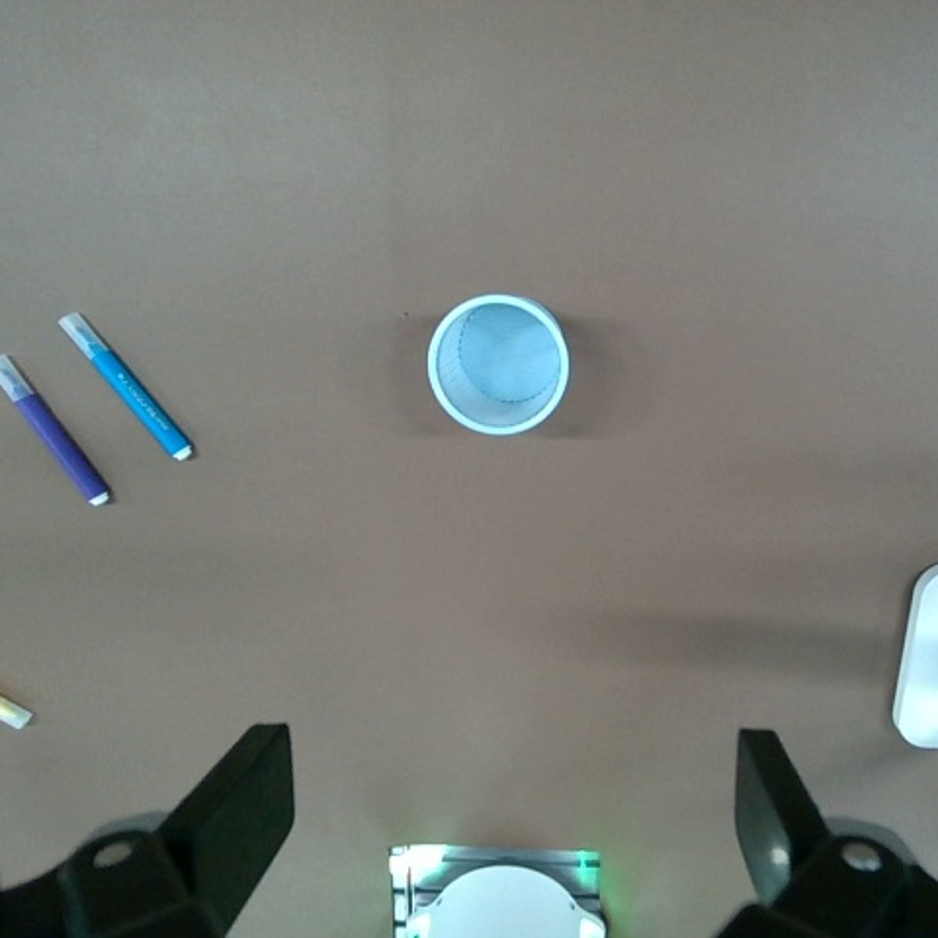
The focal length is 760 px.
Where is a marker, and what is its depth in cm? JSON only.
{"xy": [110, 366], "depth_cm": 57.4}
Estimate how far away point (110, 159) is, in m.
0.54
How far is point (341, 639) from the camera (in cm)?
64.2
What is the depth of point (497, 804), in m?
0.69
